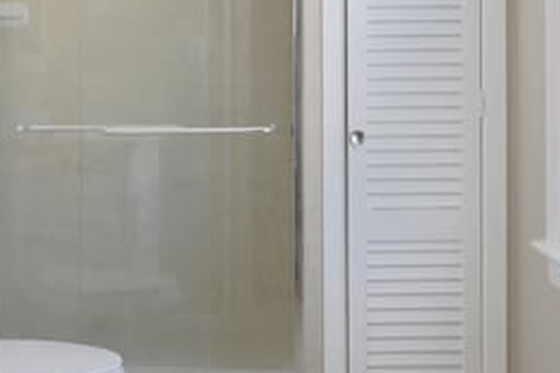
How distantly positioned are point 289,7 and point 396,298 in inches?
34.7

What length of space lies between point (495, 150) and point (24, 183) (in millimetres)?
1413

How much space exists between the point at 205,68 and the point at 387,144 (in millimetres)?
598

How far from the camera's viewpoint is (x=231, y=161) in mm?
2841

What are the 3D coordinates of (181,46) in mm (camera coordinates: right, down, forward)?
(-298, -422, 2806)

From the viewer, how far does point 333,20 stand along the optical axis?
260cm

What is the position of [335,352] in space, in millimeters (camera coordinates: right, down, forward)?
(150, 454, 2686)

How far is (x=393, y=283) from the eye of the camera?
2676mm

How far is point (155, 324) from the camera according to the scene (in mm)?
2931

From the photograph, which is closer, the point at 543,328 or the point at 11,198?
the point at 543,328

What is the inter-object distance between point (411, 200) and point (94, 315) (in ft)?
3.42

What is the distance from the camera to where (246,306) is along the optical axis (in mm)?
2891

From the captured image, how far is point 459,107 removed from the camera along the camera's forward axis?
2634 millimetres

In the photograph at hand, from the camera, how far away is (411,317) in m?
2.68

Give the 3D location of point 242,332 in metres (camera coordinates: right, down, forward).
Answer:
(-0.12, 0.44, 2.91)

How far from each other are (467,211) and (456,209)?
3cm

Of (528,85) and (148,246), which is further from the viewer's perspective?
(148,246)

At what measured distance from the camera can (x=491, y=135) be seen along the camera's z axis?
104 inches

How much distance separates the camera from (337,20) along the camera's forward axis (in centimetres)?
260

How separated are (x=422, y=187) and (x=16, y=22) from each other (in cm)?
132
